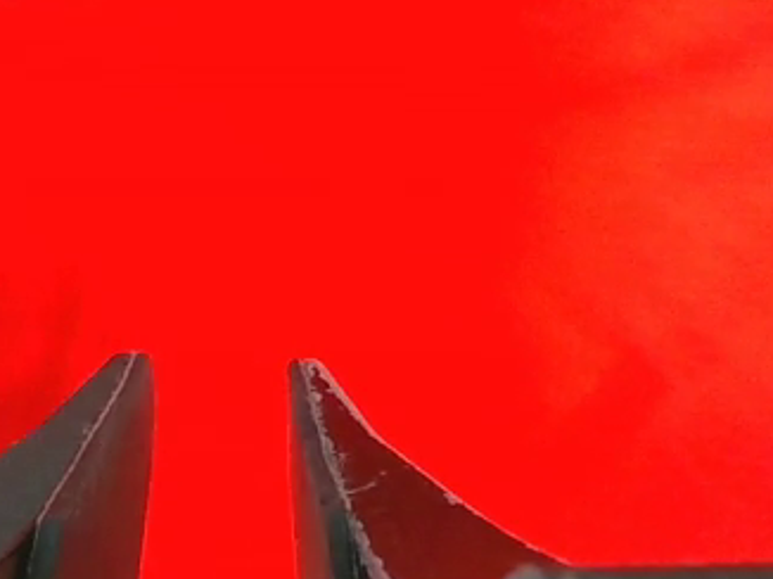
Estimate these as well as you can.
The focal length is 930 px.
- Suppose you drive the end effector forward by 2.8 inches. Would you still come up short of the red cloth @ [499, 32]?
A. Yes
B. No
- A
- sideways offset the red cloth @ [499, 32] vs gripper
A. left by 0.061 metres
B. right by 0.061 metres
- B
